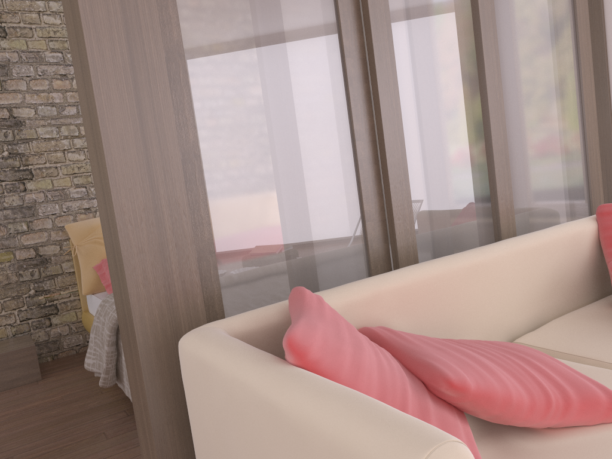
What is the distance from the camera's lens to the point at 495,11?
221 centimetres

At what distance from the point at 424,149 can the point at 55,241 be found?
2.98 m

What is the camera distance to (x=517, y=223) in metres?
2.30

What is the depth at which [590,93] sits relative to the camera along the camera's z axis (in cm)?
257

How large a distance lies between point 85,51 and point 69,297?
120 inches

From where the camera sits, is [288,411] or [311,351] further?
[311,351]

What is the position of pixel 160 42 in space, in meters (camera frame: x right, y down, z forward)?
(-0.39, -0.51, 1.44)

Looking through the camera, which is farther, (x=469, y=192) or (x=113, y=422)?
(x=113, y=422)

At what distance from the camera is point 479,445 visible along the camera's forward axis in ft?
3.88

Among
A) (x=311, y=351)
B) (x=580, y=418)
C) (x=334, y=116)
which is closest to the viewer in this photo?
(x=311, y=351)

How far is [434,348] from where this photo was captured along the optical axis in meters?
1.33

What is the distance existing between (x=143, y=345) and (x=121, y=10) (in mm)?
884

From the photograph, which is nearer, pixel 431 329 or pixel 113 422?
pixel 431 329

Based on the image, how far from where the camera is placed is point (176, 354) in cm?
147

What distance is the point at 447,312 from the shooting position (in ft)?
5.61

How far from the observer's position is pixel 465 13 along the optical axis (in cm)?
218

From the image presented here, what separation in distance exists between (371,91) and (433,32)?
1.18ft

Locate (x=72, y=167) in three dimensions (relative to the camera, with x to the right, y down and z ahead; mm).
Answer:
(-1745, -467, 3963)

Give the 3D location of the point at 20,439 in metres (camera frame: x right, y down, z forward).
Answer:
(-1.40, 1.03, 2.60)

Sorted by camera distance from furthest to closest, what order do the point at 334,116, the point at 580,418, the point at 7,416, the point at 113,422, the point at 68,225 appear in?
the point at 68,225 > the point at 7,416 > the point at 113,422 > the point at 334,116 > the point at 580,418

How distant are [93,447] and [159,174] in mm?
1600

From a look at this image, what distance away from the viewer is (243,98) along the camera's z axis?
1703 mm

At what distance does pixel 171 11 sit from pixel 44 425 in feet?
7.33
